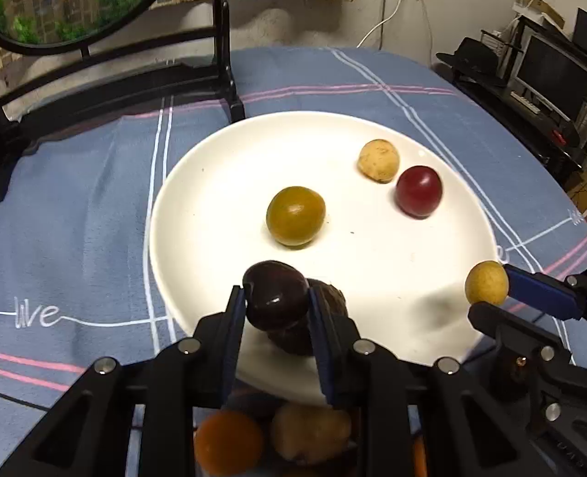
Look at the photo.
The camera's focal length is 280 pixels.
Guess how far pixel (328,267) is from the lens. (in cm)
Around 19.3 centimeters.
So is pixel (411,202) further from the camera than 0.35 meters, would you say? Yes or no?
no
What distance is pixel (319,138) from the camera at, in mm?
Approximately 263 millimeters.
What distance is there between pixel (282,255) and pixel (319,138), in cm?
Somewhere around 13.3 centimeters.
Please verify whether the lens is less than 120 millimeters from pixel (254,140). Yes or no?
no
